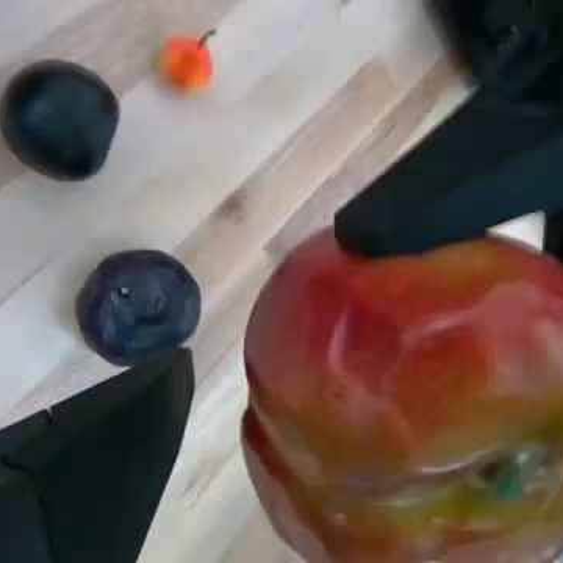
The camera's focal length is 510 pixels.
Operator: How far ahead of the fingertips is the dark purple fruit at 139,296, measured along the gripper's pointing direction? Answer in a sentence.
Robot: Looking down the gripper's axis, the fingertips are behind the dark purple fruit at 139,296 by 147 millimeters.
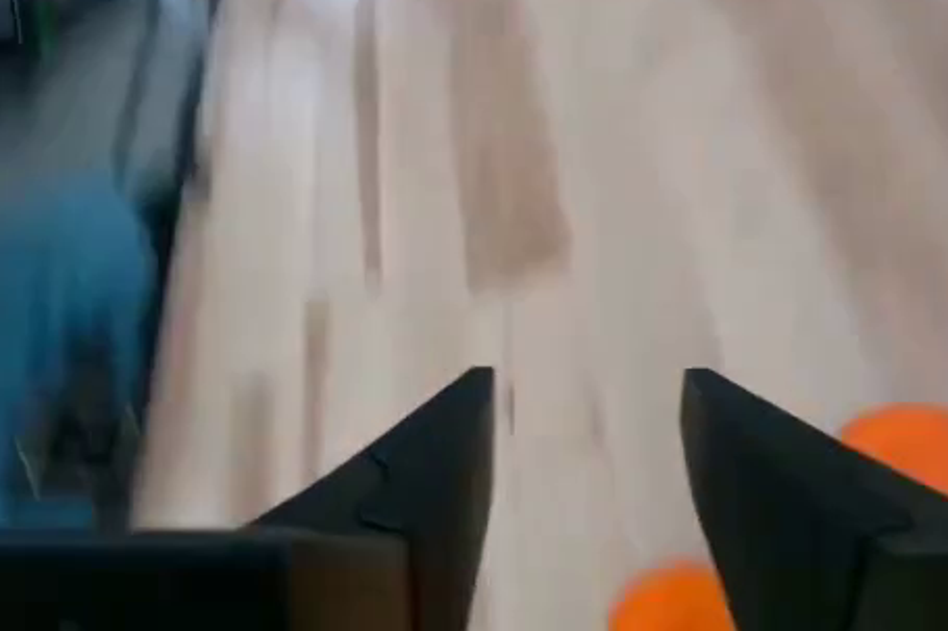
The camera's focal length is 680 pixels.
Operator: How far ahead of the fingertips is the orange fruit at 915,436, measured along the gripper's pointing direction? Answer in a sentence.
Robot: Looking down the gripper's axis, the fingertips are behind the orange fruit at 915,436 by 44 millimeters.
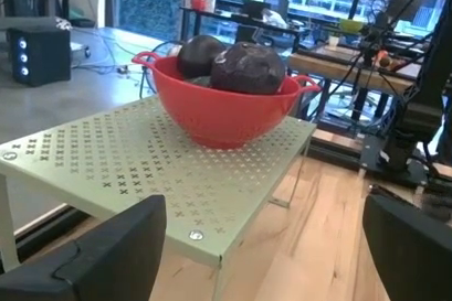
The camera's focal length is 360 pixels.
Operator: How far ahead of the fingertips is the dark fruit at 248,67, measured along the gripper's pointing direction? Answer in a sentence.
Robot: Looking down the gripper's axis, the fingertips are behind the dark fruit at 248,67 by 206 millimeters.
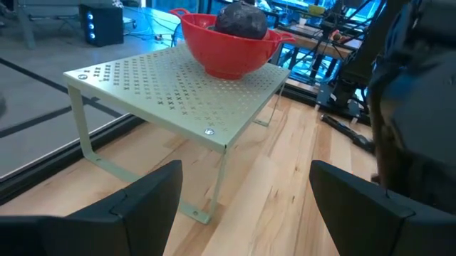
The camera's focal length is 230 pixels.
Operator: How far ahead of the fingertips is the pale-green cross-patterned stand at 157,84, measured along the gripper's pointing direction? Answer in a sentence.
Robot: Looking down the gripper's axis, the fingertips are behind the pale-green cross-patterned stand at 157,84 by 197 millimeters.
